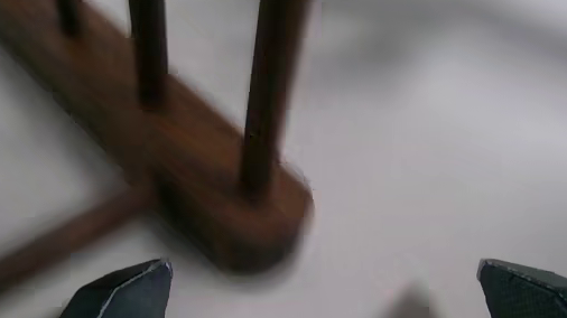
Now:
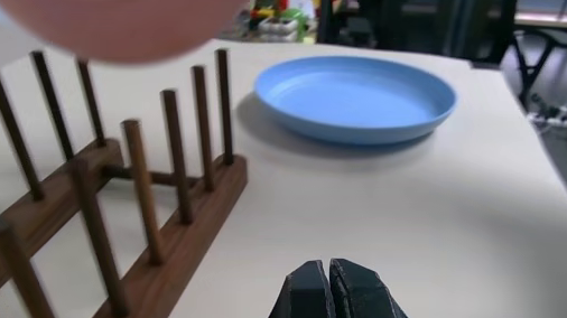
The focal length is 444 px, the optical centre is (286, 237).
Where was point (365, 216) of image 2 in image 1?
[427, 24]
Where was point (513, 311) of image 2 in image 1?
out of view
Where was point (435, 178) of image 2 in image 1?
[533, 14]
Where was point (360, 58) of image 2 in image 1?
out of view
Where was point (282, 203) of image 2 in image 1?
out of view
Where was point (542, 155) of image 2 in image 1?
out of view
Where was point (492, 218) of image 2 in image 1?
out of view
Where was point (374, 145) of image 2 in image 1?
out of view
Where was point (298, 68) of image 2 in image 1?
out of view
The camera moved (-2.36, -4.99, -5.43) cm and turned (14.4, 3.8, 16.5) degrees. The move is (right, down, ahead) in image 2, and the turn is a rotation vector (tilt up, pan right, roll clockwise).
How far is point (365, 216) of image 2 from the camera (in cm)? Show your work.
Match in image 1: (427, 24)
Lens distortion: small
Without the rotation = (427, 24) rotated by (-14.4, -3.8, -16.5) degrees = (340, 126)
Parallax in y = 126 − 216 = -90 px
Pixels from centre = 126 − 237 = -111 px
Depth = (focal length × move down − pixels from centre × move ahead) ÷ parallax = (444 × (-4.99) − (-111) × (-5.43)) ÷ (-90) = (-2215.56 − 602.73) ÷ (-90) = -2818.29 ÷ (-90) = 31.3 cm
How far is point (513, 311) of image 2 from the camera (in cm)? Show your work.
Match in image 1: out of view, so can't triangulate
Depth ≈ 23.6 cm
